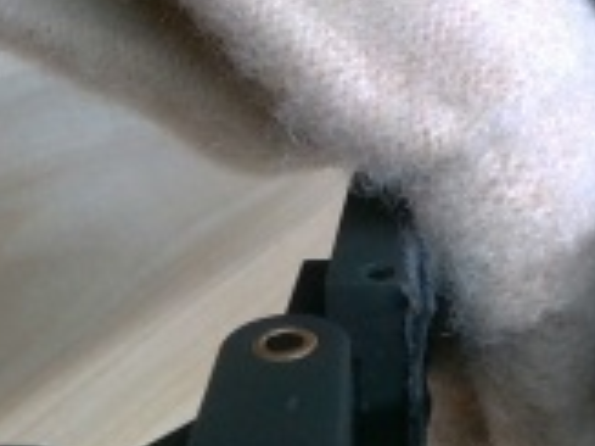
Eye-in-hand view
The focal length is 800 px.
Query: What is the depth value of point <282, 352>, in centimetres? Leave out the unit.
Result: 7.0
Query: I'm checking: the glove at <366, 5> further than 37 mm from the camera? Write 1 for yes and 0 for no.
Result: 1
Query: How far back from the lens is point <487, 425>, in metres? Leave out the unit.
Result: 0.094
